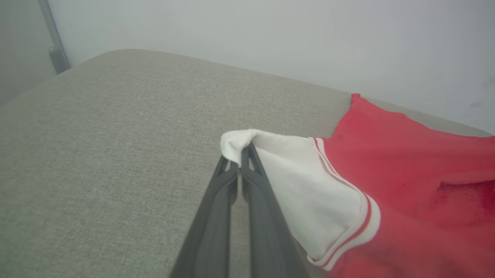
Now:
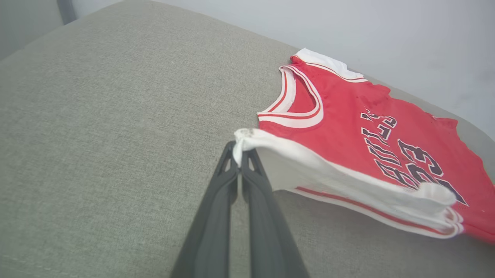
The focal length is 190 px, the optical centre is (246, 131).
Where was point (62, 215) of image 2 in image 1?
out of view
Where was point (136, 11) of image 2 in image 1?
[113, 62]
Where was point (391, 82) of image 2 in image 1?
[390, 99]
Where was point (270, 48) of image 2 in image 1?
[254, 83]
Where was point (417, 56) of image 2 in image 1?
[411, 71]
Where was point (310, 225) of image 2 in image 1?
out of view
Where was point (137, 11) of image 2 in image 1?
[115, 61]
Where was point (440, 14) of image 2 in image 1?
[427, 27]
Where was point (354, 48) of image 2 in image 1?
[345, 71]
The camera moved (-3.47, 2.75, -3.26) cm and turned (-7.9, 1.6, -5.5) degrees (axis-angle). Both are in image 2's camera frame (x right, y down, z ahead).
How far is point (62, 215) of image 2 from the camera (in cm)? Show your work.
In image 1: out of view, so can't triangulate
Depth by eye ~ 14.0 cm
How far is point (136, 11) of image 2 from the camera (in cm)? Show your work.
In image 1: (113, 62)
Lens distortion: small
Corrected for the turn = (113, 62) rotated by (7.9, -1.6, 5.5) degrees = (105, 14)
Disparity in x = 105 - 136 = -31 px
Pixels from centre = 105 - 246 = -141 px
Depth = (focal length * move right - pixels from centre * move ahead) / disparity = (190 * (-3.47) - (-141) * (-3.26)) / (-31) = (-659.3 - 459.66) / (-31) = -1118.96 / (-31) = 36.1 cm
